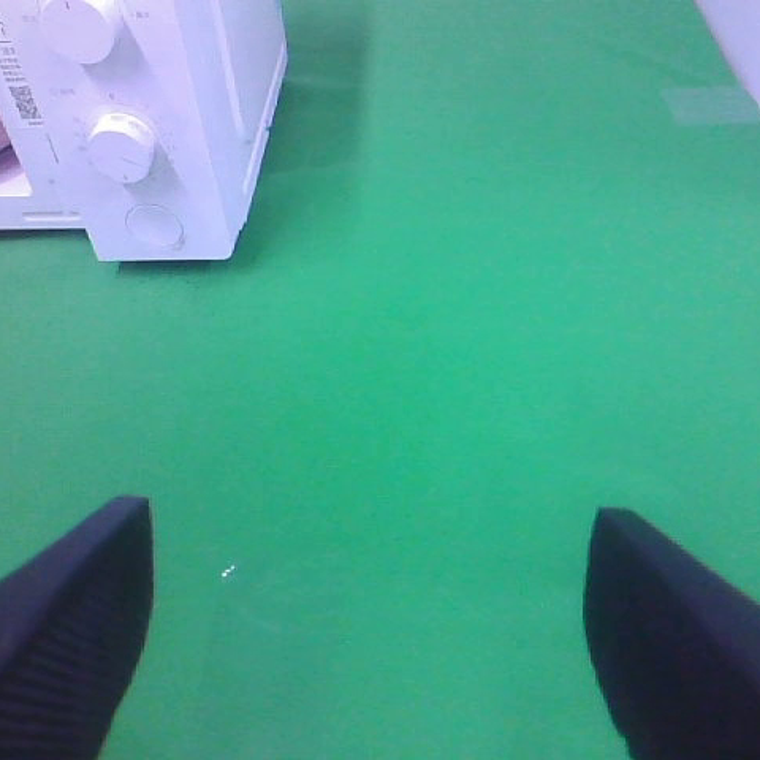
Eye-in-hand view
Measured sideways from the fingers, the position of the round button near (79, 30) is 14.4 centimetres to the left.
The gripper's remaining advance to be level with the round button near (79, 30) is 33.8 centimetres.
